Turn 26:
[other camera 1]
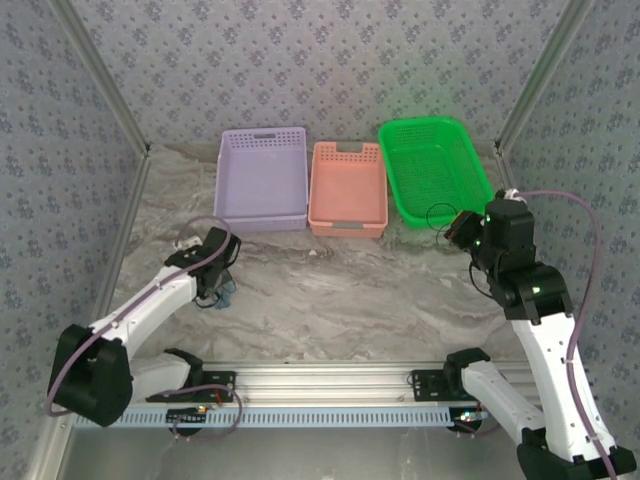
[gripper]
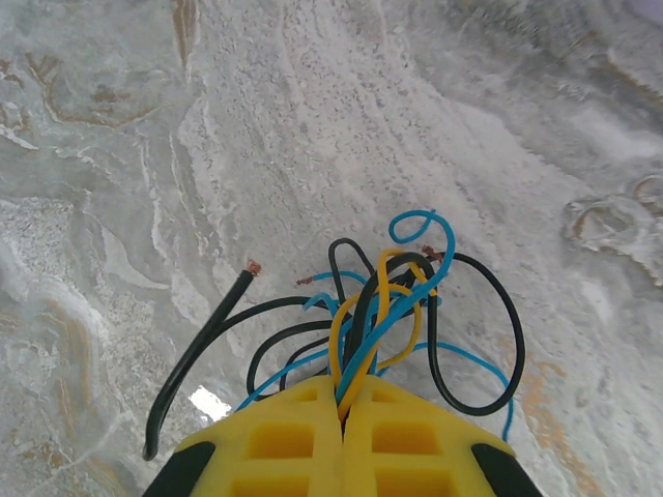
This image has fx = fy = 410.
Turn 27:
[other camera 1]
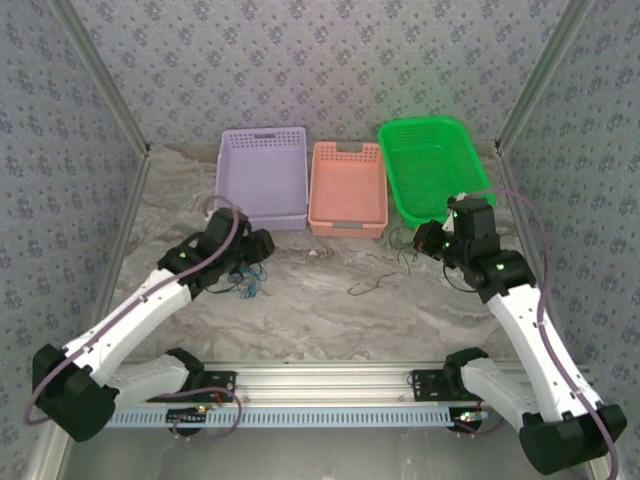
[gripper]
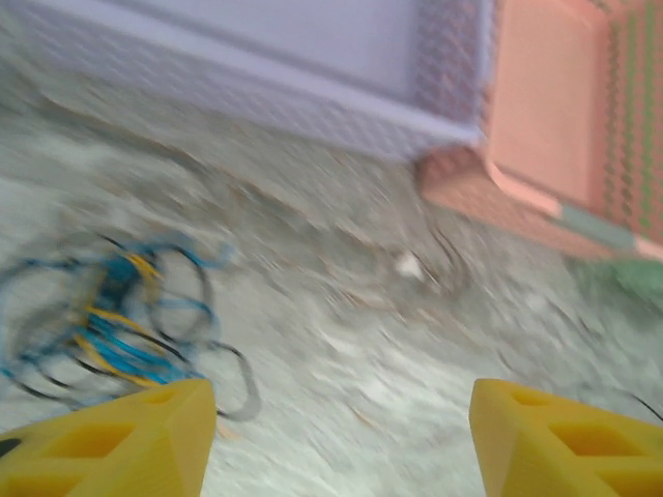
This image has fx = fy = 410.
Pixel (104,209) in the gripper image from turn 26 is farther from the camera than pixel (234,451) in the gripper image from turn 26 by 0.110 metres.
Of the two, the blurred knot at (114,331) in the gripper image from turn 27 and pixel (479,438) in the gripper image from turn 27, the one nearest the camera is pixel (479,438) in the gripper image from turn 27.
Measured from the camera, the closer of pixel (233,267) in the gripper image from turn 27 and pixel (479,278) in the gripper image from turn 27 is pixel (233,267) in the gripper image from turn 27.
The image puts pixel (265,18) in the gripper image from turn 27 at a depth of 0.280 metres.
